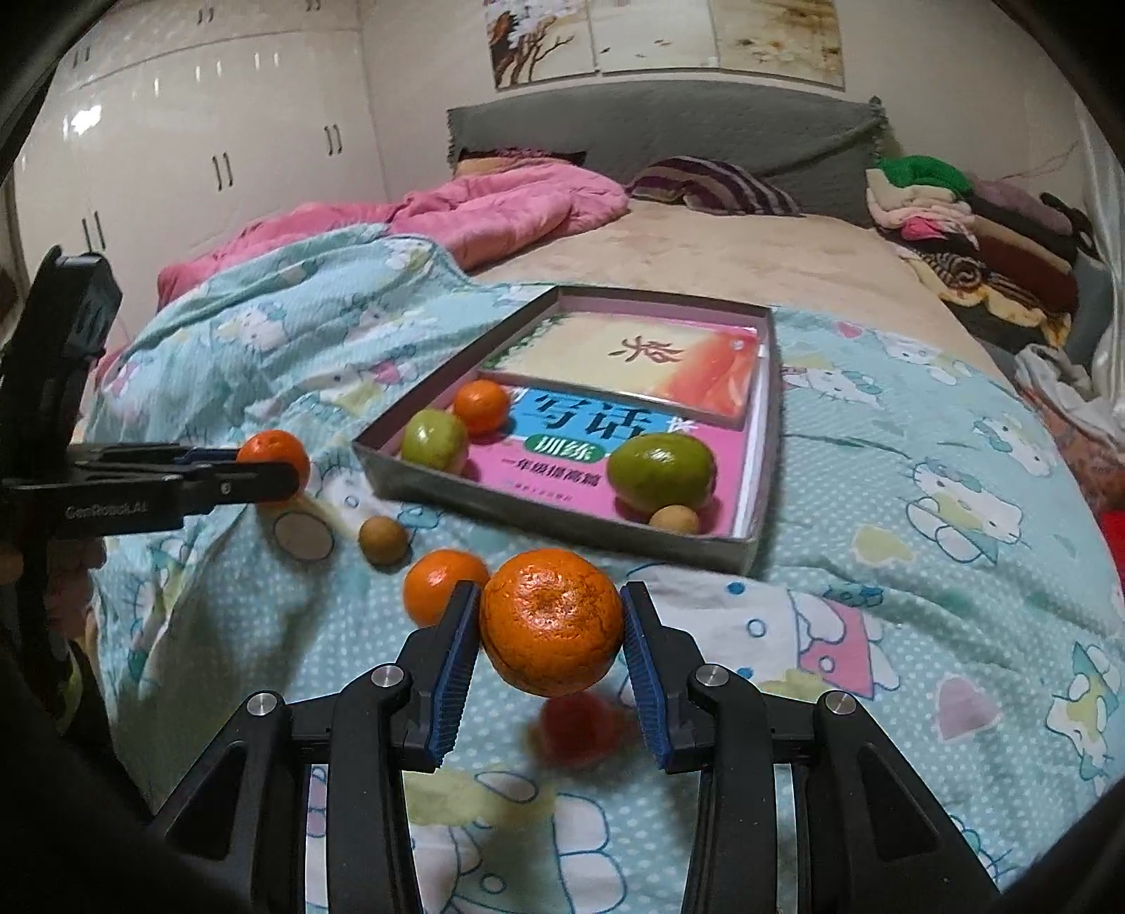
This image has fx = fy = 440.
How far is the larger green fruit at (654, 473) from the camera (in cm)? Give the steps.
Actual size ≈ 5.1 cm
Opposite edges: (608, 477), (715, 468)
Size in the image = sqrt((715 - 608)^2 + (477 - 468)^2) = 107 px
Depth = focal length * actual size / size in the image = 440 * 5.1 / 107 = 21.0 cm
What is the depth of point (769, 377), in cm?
28.3
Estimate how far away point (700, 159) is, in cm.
118.4
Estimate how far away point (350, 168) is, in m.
2.006
